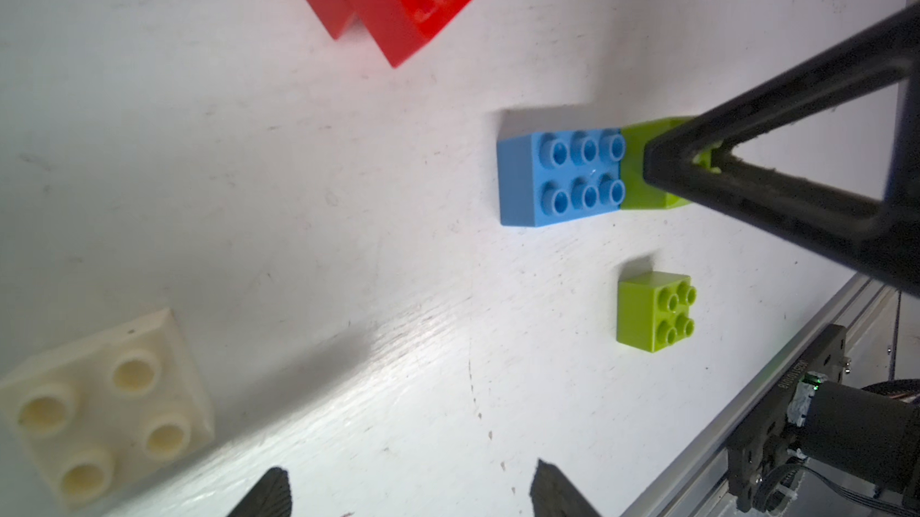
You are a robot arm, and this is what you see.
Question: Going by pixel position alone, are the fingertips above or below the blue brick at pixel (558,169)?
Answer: below

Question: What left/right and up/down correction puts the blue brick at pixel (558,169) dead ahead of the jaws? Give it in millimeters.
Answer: 52 right, 60 up

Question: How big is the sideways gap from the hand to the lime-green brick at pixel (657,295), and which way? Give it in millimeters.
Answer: 118 right

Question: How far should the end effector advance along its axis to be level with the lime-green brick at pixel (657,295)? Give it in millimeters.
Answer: 94

